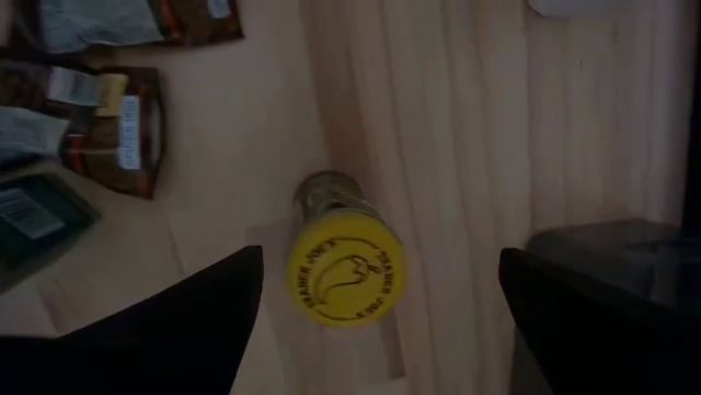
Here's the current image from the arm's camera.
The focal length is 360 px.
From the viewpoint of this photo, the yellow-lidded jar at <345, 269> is 0.130 m away.
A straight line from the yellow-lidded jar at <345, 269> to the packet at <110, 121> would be 0.160 m long.
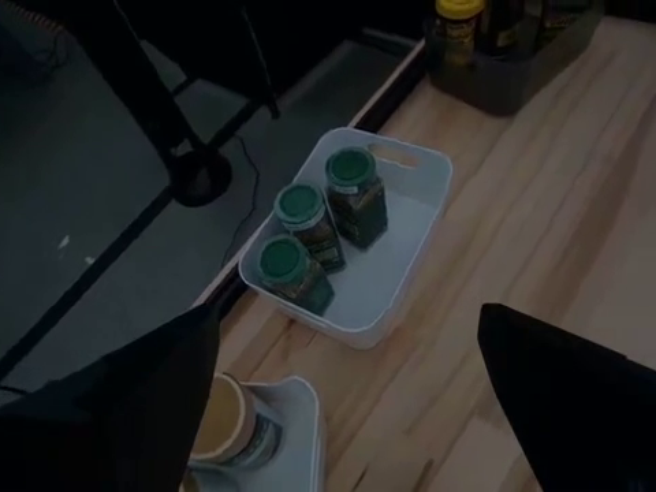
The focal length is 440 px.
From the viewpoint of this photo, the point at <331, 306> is 0.444 m away.
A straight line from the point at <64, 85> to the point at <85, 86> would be 0.137 m long.
